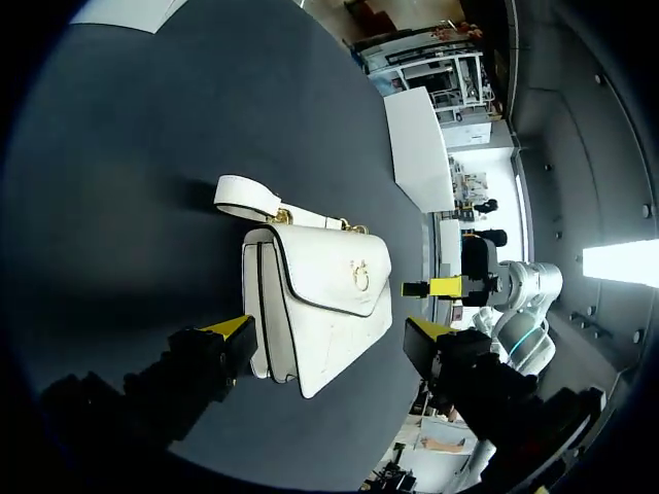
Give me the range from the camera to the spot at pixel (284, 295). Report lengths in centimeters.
That's 14.8cm.
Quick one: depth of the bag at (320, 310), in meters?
Looks like 0.175m.
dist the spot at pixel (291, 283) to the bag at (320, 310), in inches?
Approximately 1.6in.
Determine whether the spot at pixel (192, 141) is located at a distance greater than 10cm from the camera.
Yes.
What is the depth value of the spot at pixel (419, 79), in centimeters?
About 243.0cm from the camera.
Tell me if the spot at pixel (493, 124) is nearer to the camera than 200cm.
No.
